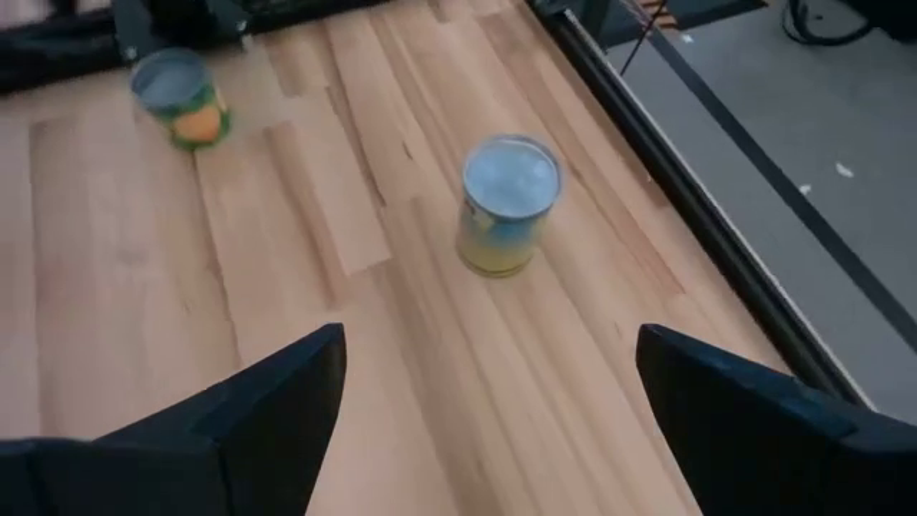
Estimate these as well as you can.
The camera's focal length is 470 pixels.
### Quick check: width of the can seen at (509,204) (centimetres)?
6.0 centimetres

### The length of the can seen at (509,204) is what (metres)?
0.109 metres

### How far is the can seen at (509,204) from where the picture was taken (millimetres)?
309 millimetres

